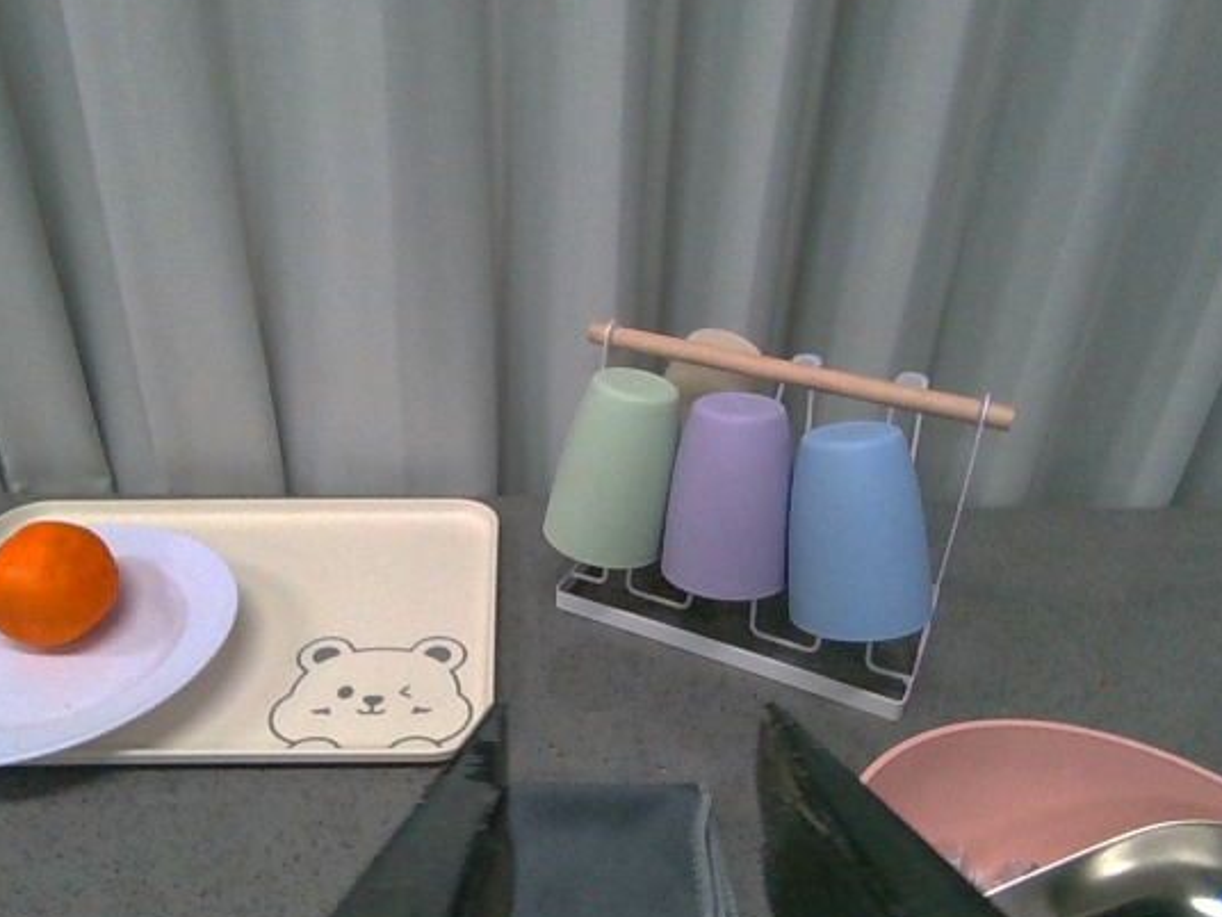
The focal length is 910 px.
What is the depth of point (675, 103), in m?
0.642
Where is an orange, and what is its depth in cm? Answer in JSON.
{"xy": [49, 580], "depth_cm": 54.3}
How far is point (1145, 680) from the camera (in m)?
0.564
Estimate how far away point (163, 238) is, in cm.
63.5
